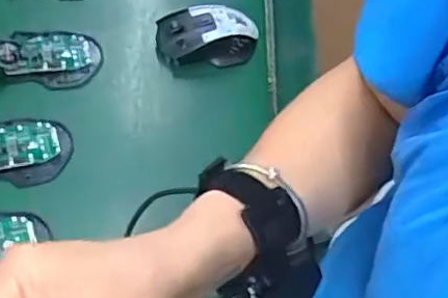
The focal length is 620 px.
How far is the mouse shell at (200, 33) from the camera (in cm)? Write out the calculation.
Opposite edges: (155, 38), (259, 35)
True span ≈ 11.5 cm
Apparent span = √((259 − 155)² + (38 − 35)²) = 104 px
Depth = focal length × true span / apparent span = 620 × 11.5 / 104 = 68.6 cm
